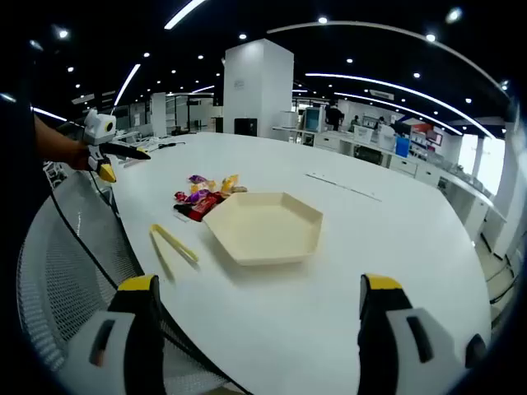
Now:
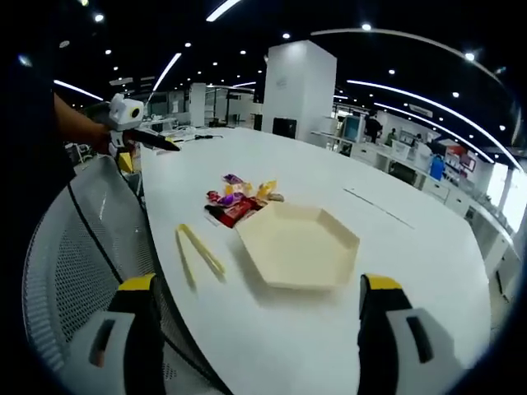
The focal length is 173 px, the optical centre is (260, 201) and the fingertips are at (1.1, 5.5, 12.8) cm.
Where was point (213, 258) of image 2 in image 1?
[186, 250]
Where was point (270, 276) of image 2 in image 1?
[241, 257]
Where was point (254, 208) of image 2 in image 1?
[219, 201]
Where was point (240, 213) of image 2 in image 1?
[206, 207]
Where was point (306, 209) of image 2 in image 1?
[268, 195]
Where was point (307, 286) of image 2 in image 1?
[277, 261]
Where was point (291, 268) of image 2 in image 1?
[259, 248]
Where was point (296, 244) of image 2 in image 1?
[262, 227]
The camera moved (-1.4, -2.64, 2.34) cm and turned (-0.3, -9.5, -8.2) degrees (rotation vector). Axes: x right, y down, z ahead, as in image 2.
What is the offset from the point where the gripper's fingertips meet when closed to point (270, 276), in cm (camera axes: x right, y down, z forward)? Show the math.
In image 1: (241, 257)
Lens distortion: too large to triangulate
Estimated depth ≈ 23.2 cm
Right of the camera ≈ 1.5 cm
Down from the camera ≈ 10.9 cm
From the fingertips = (right, down, depth) - fingertips = (1.5, 10.9, 23.2) - (1.1, 5.5, 12.8) = (0.4, 5.4, 10.4) cm
Is that point where the fingertips would close? no
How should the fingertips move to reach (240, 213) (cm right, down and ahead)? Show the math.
In image 1: (206, 207)
Lens distortion: small
Corrected for the turn = (206, 207) rotated by (0.3, 9.5, 8.2) degrees = (236, 200)
Shift in y = 200 - 213 = -13 px
Pixels from centre = 200 - 201 = -1 px
Depth = (focal length × move down - pixels from centre × move ahead) / shift = (173 × (-2.64) - (-1) × 2.34) / (-13) = (-456.72 - (-2.34)) / (-13) = -454.38 / (-13) = 35.0 cm
Right of the camera = (x - centre x) × depth / focal length = (240 - 260) × 35.0 / 173 = -4.0 cm
Down from the camera = (y - centre y) × depth / focal length = (213 - 201) × 35.0 / 173 = 2.4 cm
From the fingertips = (right, down, depth) - fingertips = (-4.0, 2.4, 35.0) - (1.1, 5.5, 12.8) = (-5.1, -3.1, 22.2) cm
Is that point where the fingertips would close? no
